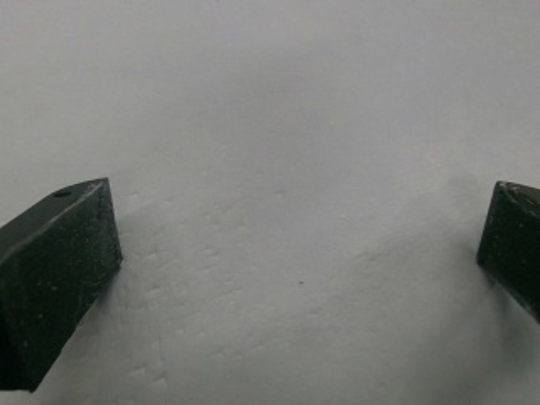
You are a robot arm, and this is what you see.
Is the surface at x=291, y=93 more in the foreground than the surface at x=201, y=377?
Answer: No
Figure out the depth difference between the surface at x=323, y=307 and the closer surface at x=32, y=334
Answer in cm.
Answer: 5.6
What distance separates the surface at x=346, y=296 from the camera? Answer in cm.
Answer: 12.3
